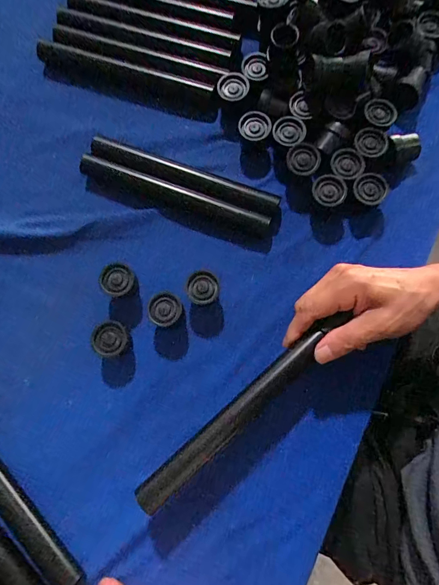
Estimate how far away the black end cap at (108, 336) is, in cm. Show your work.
Opposite edges: (91, 339), (130, 339)
Real size ≈ 4.0 cm
Size in pixels = 130 − 91 = 39 px
Focal length ≈ 360 px
Distance from the camera = focal length × real size / size in pixels = 360 × 4.0 / 39 = 36.9 cm
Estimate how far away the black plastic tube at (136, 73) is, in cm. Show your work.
Opposite edges: (36, 48), (211, 98)
Real size ≈ 21.5 cm
Size in pixels = √((211 − 36)² + (98 − 48)²) = 182 px
Distance from the camera = focal length × real size / size in pixels = 360 × 21.5 / 182 = 42.5 cm
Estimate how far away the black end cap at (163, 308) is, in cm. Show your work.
Opposite edges: (165, 292), (165, 328)
Real size ≈ 3.7 cm
Size in pixels = 328 − 292 = 36 px
Distance from the camera = focal length × real size / size in pixels = 360 × 3.7 / 36 = 37.0 cm
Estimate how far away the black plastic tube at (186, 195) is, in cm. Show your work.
Opposite edges: (80, 162), (268, 228)
Real size ≈ 22.2 cm
Size in pixels = √((268 − 80)² + (228 − 162)²) = 199 px
Distance from the camera = focal length × real size / size in pixels = 360 × 22.2 / 199 = 40.2 cm
